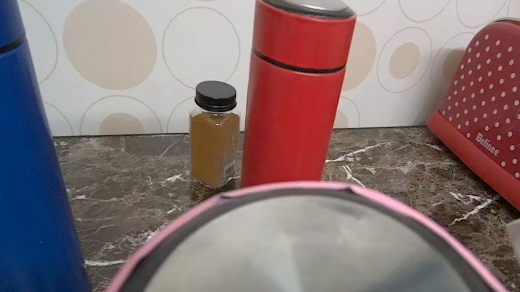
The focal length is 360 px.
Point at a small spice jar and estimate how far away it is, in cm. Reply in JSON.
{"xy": [212, 118], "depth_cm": 37.6}
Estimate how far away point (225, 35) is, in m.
0.498
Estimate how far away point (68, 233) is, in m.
0.252
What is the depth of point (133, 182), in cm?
41.1
